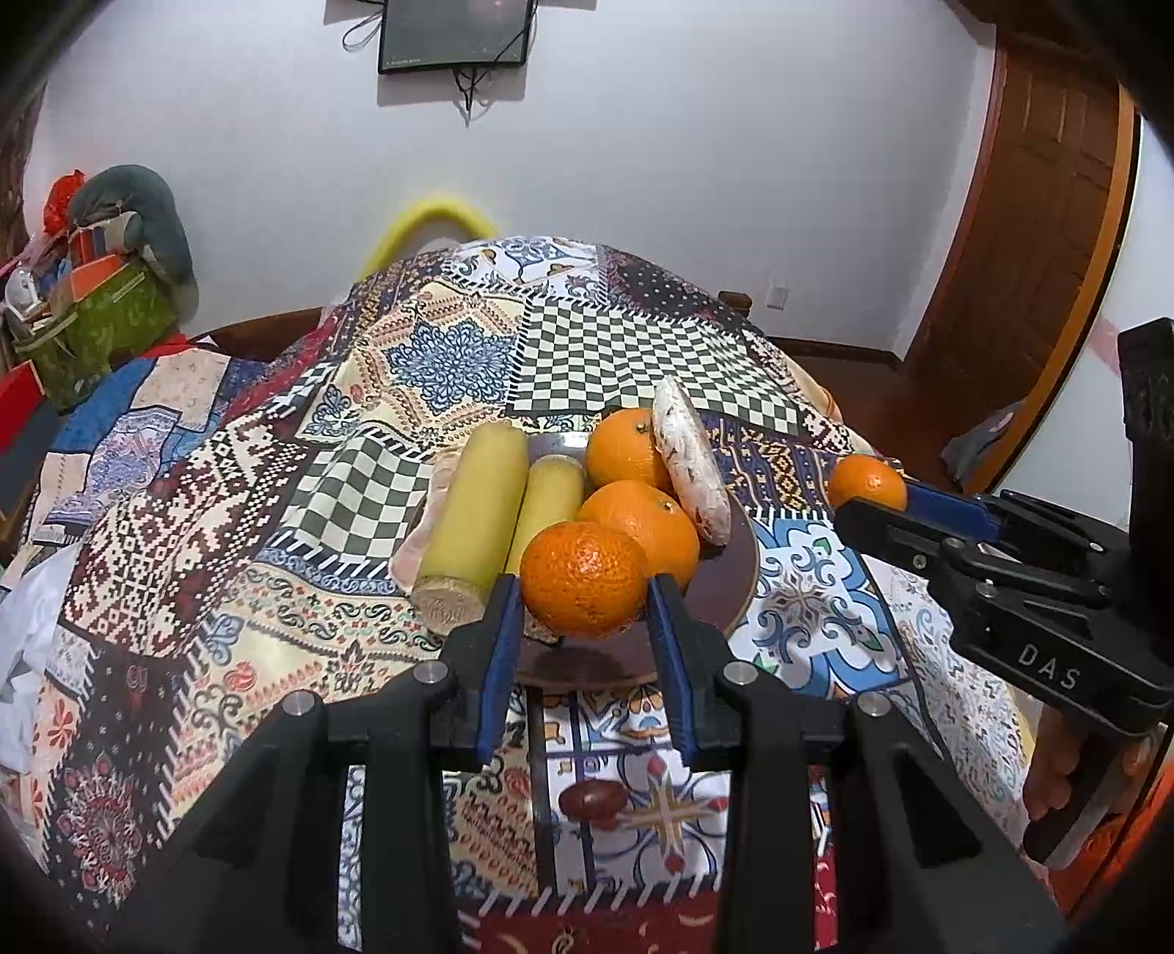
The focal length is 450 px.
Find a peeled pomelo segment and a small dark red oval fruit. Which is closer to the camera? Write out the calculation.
Peeled pomelo segment: at (679, 432), depth: about 22.5 cm
Small dark red oval fruit: at (593, 800), depth: about 14.4 cm
Comparison: 14.4 < 22.5
Closer: small dark red oval fruit
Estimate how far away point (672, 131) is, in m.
1.06
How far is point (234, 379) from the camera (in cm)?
62.4
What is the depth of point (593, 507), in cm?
20.7
